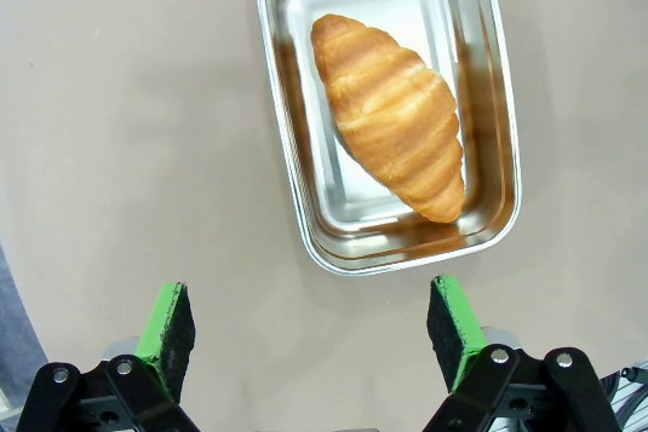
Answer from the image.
Between the bread roll at (388, 116) and the open tin at (497, 44), the distance is 8.1 cm.
The bread roll measures 7.1 cm across.
The overall length of the bread roll works out to 13.4 cm.
